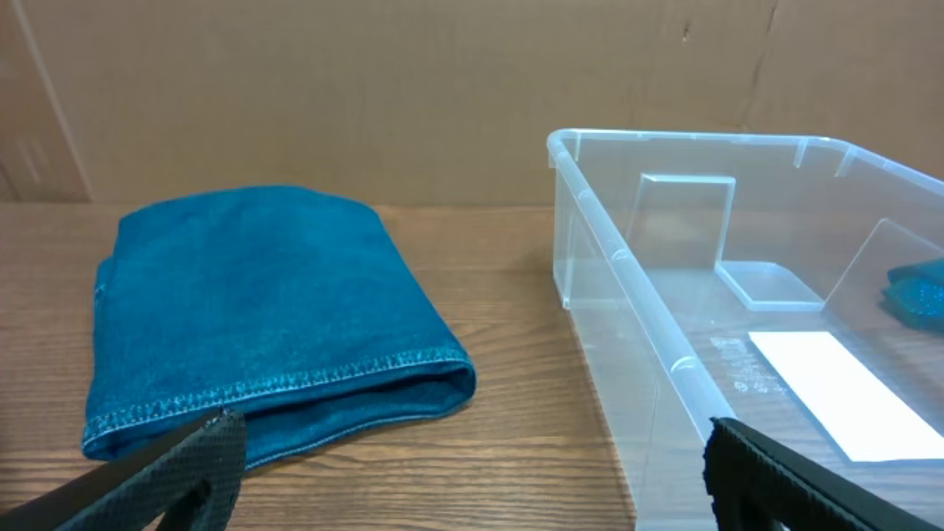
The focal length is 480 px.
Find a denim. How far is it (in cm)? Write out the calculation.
Pixel: (252, 323)
Edges: (95, 317), (455, 338)
Size in the image = √((455 − 95)² + (338 − 317)²) = 361 px
Real size ≈ 24.7 cm
Distance from the camera = focal length × real size / size in the image = 480 × 24.7 / 361 = 32.8 cm
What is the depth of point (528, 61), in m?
0.550
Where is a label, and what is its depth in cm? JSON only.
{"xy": [842, 390], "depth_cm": 34.5}
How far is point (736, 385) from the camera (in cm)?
34.6
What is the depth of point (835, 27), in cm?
55.8
